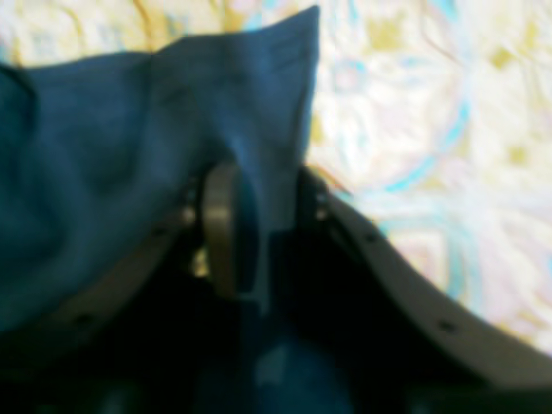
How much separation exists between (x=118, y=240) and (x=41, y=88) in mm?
63

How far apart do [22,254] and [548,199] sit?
0.612 ft

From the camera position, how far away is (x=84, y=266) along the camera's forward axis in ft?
0.346

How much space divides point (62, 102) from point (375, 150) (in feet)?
0.380

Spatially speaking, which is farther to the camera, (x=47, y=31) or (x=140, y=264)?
(x=47, y=31)

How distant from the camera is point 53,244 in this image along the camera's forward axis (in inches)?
4.21

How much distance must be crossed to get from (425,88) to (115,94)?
0.369ft

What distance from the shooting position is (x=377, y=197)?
0.118 meters

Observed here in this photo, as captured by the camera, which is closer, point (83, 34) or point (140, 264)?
point (140, 264)

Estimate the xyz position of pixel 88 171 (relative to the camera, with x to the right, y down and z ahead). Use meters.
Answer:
(-0.067, -0.013, 0.110)

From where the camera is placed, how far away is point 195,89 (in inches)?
4.40

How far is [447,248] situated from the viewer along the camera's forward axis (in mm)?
117

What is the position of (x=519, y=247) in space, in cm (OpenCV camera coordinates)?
(8.7, 1.4, 11.6)

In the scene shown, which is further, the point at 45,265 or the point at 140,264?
the point at 45,265

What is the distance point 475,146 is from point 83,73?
0.144 metres

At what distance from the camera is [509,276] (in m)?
0.116

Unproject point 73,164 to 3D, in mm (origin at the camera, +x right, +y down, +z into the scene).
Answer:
(-73, -15, 110)

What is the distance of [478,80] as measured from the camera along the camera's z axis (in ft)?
0.381

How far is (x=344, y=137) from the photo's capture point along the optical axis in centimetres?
11.9

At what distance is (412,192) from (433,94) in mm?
37

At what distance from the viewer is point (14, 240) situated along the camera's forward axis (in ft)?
0.348
